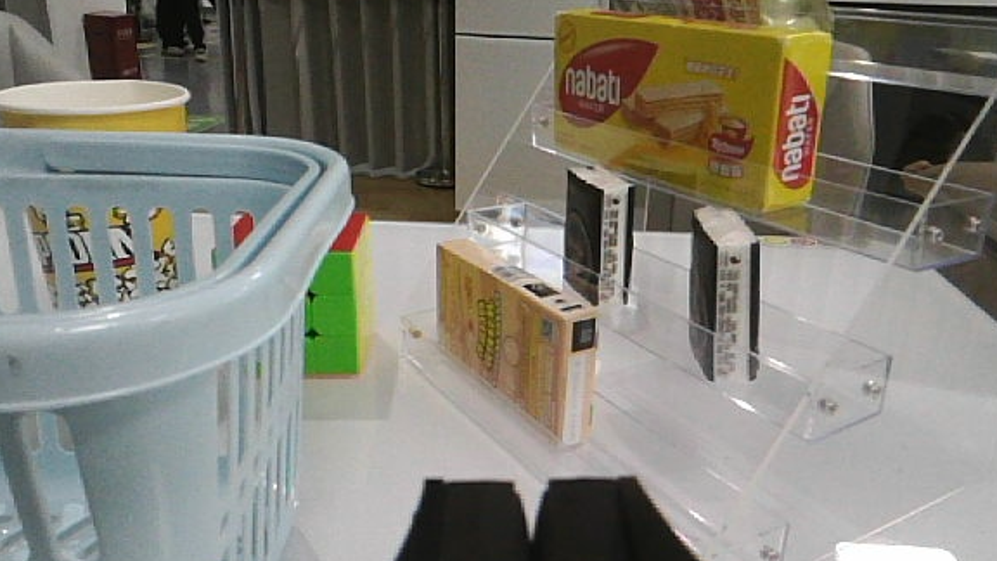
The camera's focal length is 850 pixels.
If the yellow carton at <700, 106> were dragged vertically to the bottom of the photo, would the bottom-right quarter contain it? -> Yes.
If arms enter from the left and right edges of the photo and the nearer arm always does the grasp, should the right arm take the basket at <134, 418>? -> No.
